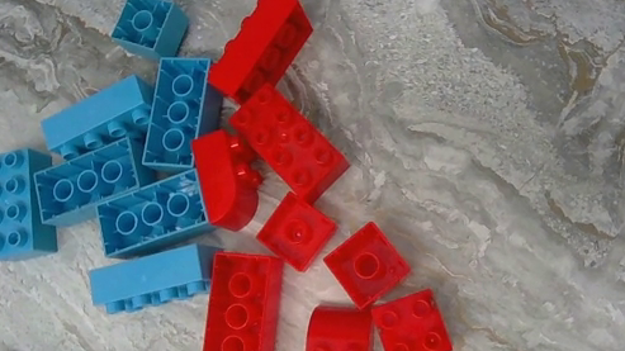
### Because of the blues, which side of the frame is the risky lane, left or right?
(1) right (2) left
2

### If the reds were pushed toward the right edge of the photo, would it get horizontally farther from the blues?
(1) yes (2) no
1

